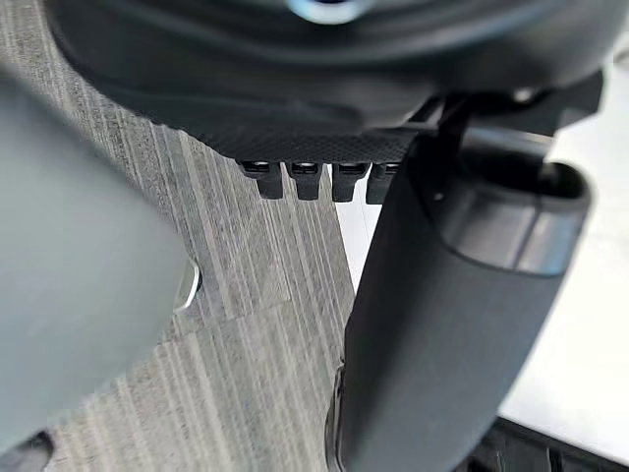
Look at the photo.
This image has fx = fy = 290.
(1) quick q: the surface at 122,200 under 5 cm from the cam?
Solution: no
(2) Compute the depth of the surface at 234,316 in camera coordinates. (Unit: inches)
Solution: I'd say 20.8 in.
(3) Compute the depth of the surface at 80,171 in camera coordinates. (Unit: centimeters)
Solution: About 6.6 cm from the camera.
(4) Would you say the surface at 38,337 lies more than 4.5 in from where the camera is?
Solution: no
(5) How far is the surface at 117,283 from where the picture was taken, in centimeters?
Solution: That's 8.2 cm.
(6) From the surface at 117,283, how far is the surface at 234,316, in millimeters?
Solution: It comes to 473 mm.
